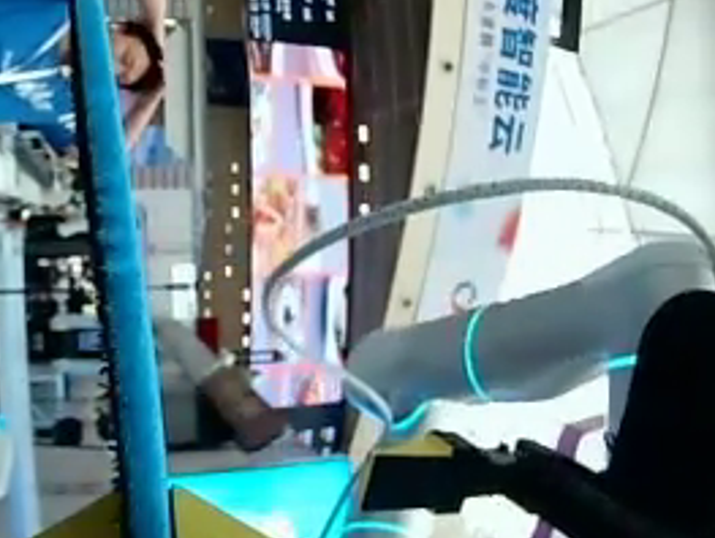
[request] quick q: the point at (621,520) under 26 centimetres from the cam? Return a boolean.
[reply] True
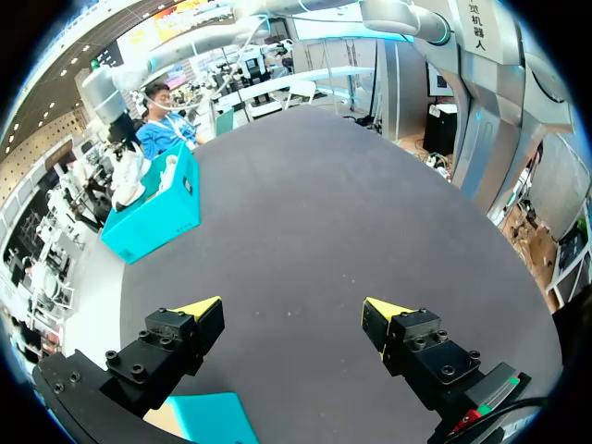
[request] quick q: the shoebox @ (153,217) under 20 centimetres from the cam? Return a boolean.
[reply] False
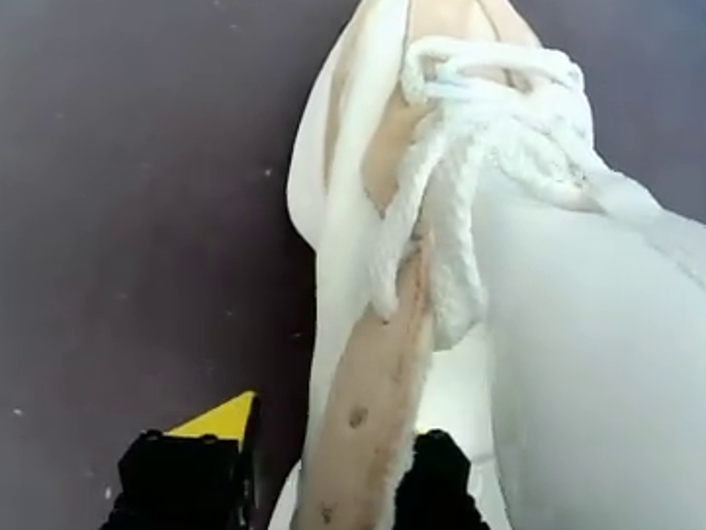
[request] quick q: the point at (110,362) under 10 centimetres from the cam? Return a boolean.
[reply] False
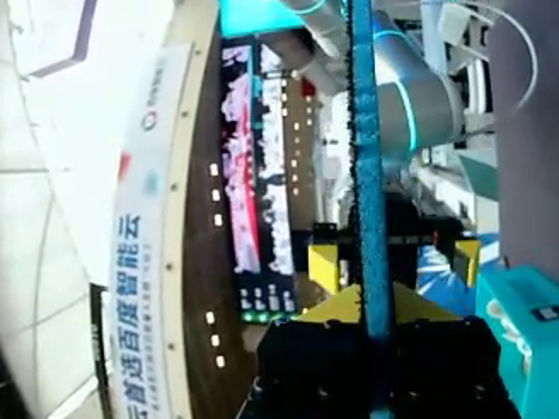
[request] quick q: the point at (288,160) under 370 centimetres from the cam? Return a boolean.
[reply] False
